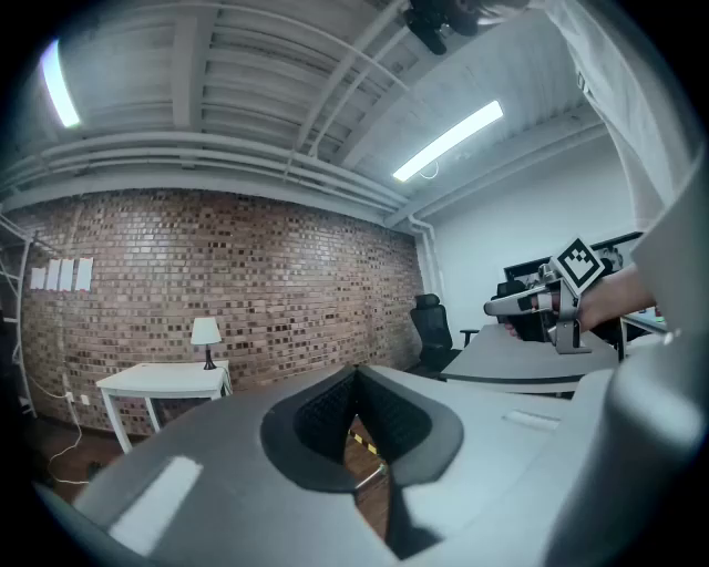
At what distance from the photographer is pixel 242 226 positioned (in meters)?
1.422

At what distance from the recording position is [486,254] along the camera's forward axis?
2096 mm

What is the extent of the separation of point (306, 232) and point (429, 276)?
7.572 feet

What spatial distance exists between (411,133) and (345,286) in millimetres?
2065

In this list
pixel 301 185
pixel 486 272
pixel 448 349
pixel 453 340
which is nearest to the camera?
pixel 448 349

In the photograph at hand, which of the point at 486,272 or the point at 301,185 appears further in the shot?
the point at 486,272

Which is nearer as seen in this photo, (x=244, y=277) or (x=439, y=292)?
(x=244, y=277)

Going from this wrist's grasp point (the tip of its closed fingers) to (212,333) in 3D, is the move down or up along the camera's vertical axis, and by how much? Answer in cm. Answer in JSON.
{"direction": "down", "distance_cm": 30.2}

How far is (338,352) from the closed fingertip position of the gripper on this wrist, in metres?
1.824

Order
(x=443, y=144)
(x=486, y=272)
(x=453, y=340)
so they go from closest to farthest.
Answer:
(x=443, y=144)
(x=486, y=272)
(x=453, y=340)

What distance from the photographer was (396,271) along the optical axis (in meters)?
2.632

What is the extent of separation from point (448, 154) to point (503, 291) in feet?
6.622

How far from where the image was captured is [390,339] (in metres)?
2.260

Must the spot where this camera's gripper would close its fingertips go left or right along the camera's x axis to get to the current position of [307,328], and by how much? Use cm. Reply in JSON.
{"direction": "left", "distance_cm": 49.6}

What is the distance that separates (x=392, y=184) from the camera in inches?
97.83

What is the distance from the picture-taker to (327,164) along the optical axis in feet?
5.025

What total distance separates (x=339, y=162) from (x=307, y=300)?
1631mm

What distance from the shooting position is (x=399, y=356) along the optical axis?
2302 millimetres

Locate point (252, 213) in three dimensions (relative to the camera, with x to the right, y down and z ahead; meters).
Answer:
(-1.077, -0.724, 1.500)

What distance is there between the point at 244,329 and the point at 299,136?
6.119 feet

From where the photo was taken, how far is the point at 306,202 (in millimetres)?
1916

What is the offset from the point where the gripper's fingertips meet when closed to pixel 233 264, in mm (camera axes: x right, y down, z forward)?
(-1127, -221, 1213)

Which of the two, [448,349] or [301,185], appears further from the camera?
[301,185]

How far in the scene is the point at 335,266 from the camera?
1.979 metres

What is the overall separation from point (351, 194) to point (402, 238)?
1.261m

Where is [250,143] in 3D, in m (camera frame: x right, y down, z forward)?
(-0.923, -1.234, 1.069)

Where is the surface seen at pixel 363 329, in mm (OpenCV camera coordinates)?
(108, 591, 2033)
